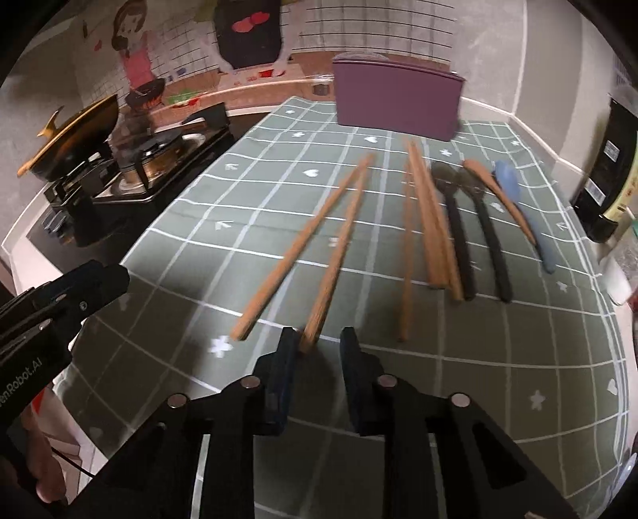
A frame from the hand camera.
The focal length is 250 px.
**Question:** how far away is the wooden spoon at (487, 175) from the camera in this shot
A. 217 mm
B. 371 mm
**Answer:** A.

**Question:** What is the distance between the camera and the blue spoon at (514, 192)?
A. 200 mm
B. 27 mm
C. 52 mm
D. 102 mm
**Answer:** A.

**Question:** The purple box at (394, 96) — depth?
A. 39 mm
B. 139 mm
C. 74 mm
D. 262 mm
**Answer:** D.

